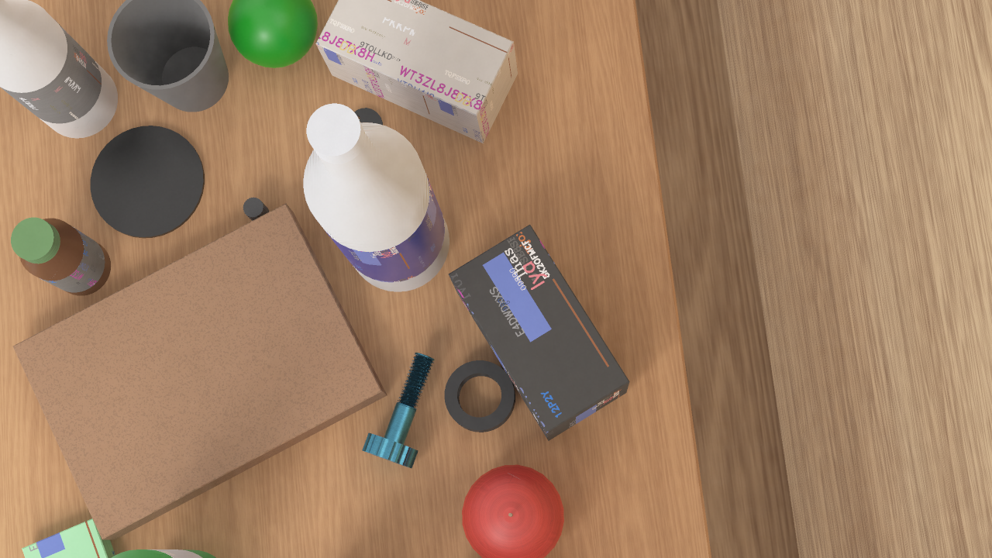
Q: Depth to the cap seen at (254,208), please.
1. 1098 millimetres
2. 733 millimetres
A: 1. 1098 millimetres
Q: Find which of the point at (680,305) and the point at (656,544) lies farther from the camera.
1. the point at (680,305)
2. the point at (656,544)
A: 1. the point at (680,305)
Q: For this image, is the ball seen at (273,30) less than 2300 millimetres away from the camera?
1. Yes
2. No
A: 1. Yes
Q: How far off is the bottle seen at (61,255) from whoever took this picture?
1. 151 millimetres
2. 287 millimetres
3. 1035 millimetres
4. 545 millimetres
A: 3. 1035 millimetres
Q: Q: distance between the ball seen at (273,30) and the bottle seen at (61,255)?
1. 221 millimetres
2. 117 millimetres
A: 1. 221 millimetres
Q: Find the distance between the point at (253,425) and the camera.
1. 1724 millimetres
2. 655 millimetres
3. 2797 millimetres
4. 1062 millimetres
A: 4. 1062 millimetres
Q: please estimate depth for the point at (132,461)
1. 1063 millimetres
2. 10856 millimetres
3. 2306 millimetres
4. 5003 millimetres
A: 1. 1063 millimetres
